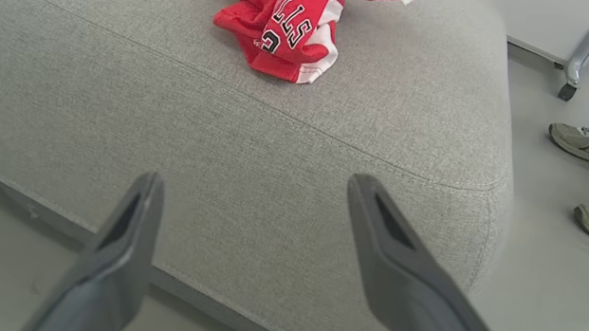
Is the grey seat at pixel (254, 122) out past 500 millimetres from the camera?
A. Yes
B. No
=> B
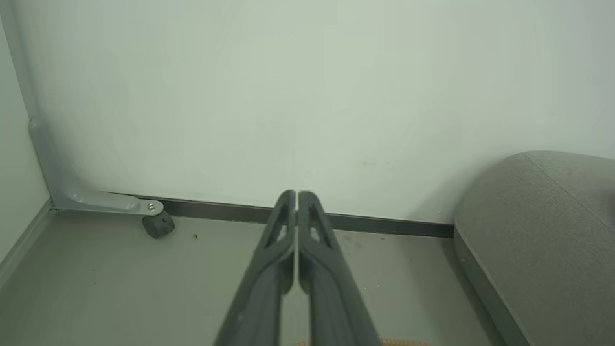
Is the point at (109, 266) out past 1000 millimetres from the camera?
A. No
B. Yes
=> A
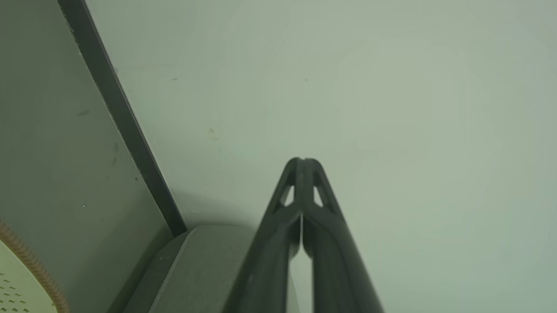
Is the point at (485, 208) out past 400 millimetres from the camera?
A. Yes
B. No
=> A
